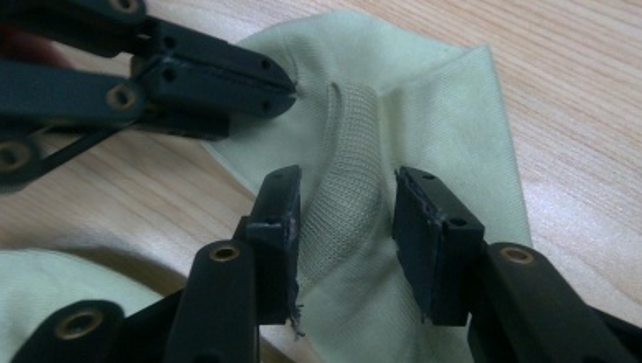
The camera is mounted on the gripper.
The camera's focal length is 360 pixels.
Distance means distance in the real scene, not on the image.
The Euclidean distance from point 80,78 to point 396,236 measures 80 mm.
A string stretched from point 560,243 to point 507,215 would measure 31 mm.
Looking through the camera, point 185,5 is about 134 mm away.
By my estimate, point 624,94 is 124 mm from the camera.
